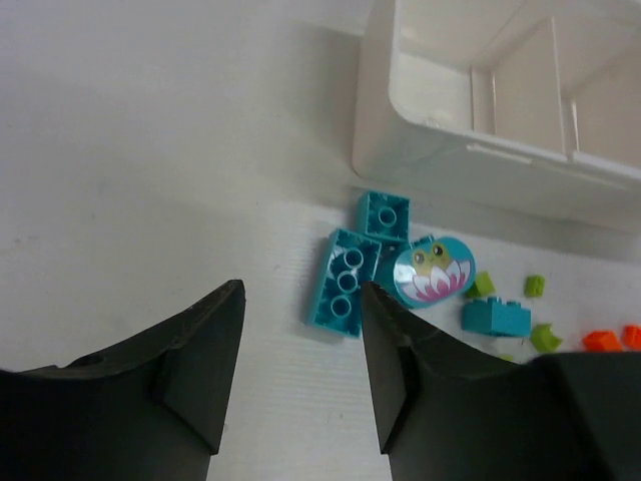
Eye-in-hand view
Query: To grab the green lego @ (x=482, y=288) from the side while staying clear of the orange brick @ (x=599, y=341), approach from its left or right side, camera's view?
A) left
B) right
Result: A
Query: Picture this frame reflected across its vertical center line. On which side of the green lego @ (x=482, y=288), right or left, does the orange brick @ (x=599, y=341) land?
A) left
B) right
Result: A
